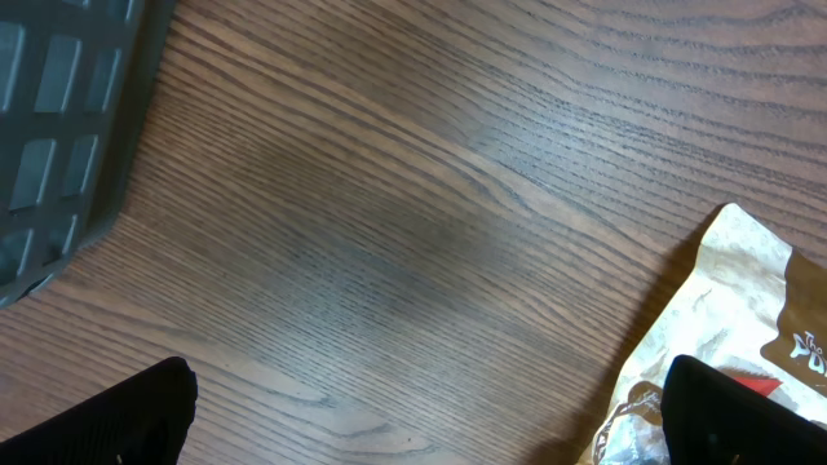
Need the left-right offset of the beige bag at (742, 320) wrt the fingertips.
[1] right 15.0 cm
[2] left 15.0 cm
1
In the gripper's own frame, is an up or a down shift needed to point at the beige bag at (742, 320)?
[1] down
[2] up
1
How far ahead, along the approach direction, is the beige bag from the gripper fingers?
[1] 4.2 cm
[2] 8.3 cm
2
